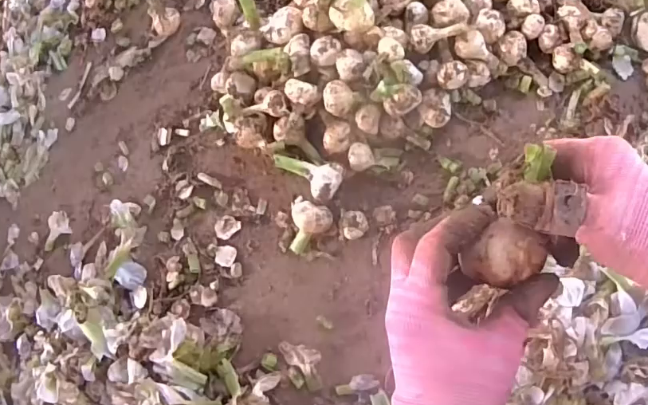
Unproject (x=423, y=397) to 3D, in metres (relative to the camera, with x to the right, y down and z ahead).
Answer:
(0.050, 0.104, 0.243)

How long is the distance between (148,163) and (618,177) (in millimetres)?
806

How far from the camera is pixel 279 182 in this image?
31.09 inches

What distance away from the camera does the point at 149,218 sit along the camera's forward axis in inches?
32.90

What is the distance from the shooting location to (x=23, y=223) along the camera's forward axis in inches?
36.35

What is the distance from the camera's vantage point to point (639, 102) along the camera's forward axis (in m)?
0.643

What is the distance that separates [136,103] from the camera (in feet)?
2.989

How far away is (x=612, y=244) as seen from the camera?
21.8 cm

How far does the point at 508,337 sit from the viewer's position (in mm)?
245

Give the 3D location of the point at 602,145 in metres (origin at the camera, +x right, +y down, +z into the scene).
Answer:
(0.152, -0.031, 0.237)

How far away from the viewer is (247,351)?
739mm

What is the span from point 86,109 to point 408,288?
35.70 inches

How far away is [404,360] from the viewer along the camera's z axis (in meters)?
0.251

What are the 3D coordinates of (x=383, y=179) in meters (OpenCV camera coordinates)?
(0.088, -0.034, 0.723)
